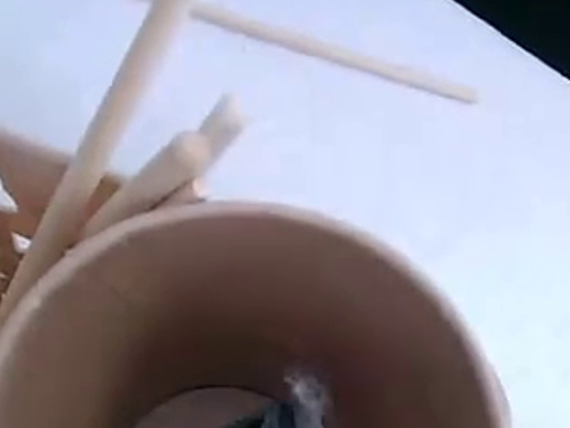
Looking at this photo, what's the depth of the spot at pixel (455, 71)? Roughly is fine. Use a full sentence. The spot at pixel (455, 71) is at a depth of 382mm.
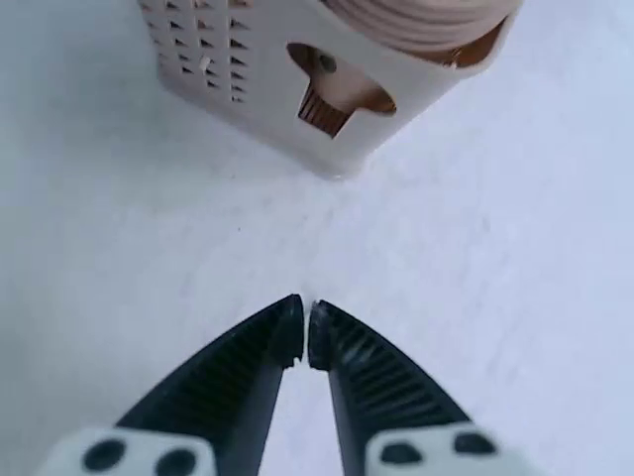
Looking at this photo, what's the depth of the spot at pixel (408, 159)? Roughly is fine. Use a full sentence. The spot at pixel (408, 159) is at a depth of 300mm.
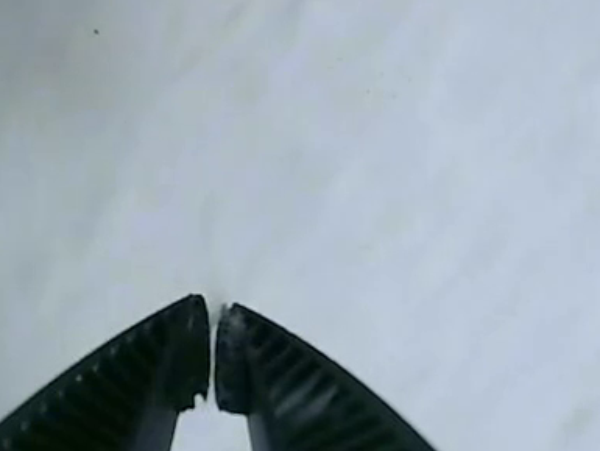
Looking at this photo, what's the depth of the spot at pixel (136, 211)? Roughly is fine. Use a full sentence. The spot at pixel (136, 211) is at a depth of 194mm.
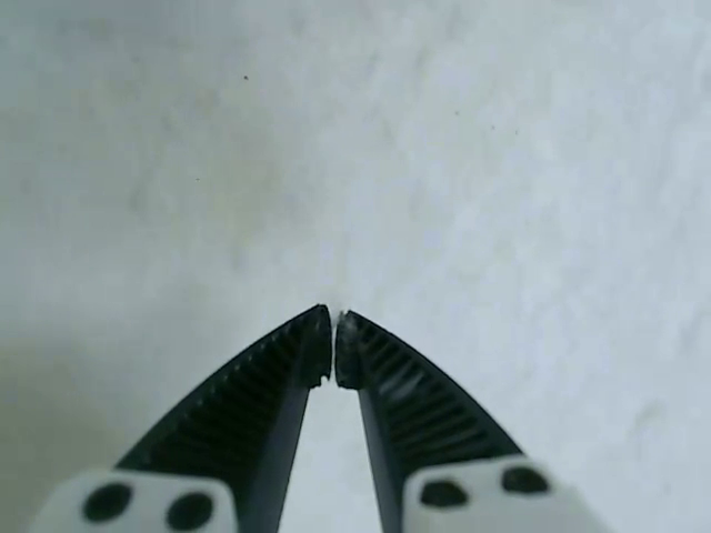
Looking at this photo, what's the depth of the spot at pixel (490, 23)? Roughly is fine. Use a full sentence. The spot at pixel (490, 23) is at a depth of 169mm.
